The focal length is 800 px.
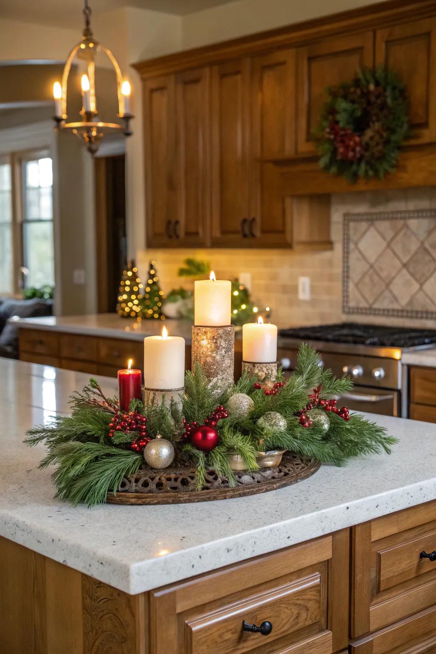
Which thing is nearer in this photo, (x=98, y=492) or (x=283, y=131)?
(x=98, y=492)

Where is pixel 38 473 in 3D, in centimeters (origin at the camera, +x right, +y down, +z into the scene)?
(-34, 28, 152)

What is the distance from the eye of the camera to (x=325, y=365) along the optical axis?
3.59 metres

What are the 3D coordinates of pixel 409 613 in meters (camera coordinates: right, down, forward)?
(0.36, 0.53, 1.49)

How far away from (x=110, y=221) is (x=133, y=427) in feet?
18.5

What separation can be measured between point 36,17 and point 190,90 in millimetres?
1195

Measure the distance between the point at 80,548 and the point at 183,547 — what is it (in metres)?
0.15

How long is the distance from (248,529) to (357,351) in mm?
2327

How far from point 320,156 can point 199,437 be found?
9.16ft

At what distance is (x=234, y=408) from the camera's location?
144 cm

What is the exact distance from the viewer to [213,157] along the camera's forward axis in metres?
4.58

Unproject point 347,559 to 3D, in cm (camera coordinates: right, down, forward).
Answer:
(22, 40, 137)

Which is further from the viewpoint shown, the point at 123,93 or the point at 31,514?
the point at 123,93

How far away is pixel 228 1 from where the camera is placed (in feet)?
15.7

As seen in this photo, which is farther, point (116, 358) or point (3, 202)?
point (3, 202)

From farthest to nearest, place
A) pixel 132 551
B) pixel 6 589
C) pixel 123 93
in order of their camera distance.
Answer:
pixel 123 93, pixel 6 589, pixel 132 551

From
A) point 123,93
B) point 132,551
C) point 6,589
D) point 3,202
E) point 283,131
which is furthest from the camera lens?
point 3,202

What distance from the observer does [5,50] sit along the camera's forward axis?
5.17 m

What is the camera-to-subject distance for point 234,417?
143 centimetres

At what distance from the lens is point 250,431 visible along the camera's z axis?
4.66ft

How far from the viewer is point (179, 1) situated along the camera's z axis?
189 inches

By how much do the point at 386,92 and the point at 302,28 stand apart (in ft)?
2.26

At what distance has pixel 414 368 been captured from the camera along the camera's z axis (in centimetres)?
327
